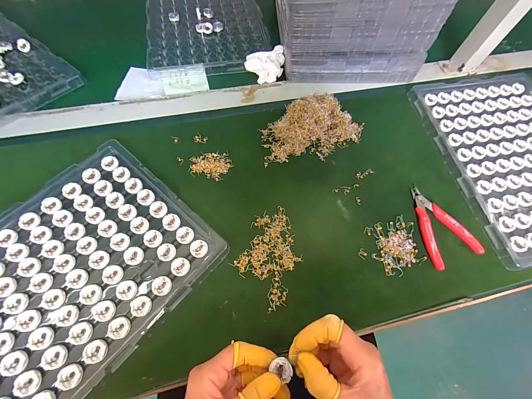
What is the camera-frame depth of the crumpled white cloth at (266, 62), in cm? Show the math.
Edges: (244, 63), (284, 63)
Physical size across the view ≈ 7.8 cm
Size in pixels = 284 − 244 = 40 px
Focal length ≈ 250 px
Depth = focal length × physical size ÷ size in pixels = 250 × 7.8 ÷ 40 = 48.8 cm
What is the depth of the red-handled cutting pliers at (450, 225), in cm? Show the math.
Edges: (410, 189), (445, 267)
Physical size across the view ≈ 12.9 cm
Size in pixels = √((445 − 410)² + (267 − 189)²) = 85 px
Depth = focal length × physical size ÷ size in pixels = 250 × 12.9 ÷ 85 = 37.9 cm
